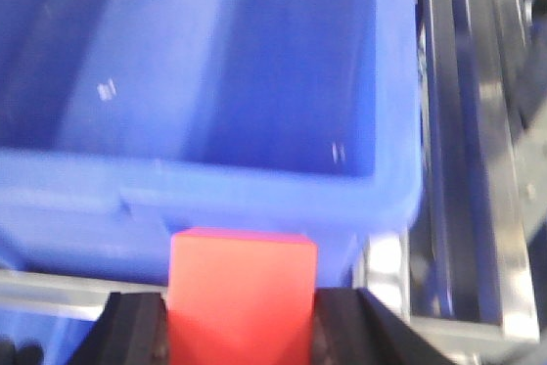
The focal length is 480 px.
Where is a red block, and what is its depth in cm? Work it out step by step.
Location: (240, 307)
Endpoints: (167, 305), (312, 314)
Span in the image = √((312 − 167)² + (314 − 305)²) = 145 px
Real span ≈ 3.3 cm
Distance = focal length × real span / span in the image = 480 × 3.3 / 145 = 10.9 cm
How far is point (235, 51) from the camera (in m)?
0.454
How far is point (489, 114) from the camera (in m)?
0.377
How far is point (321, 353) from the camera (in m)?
0.099
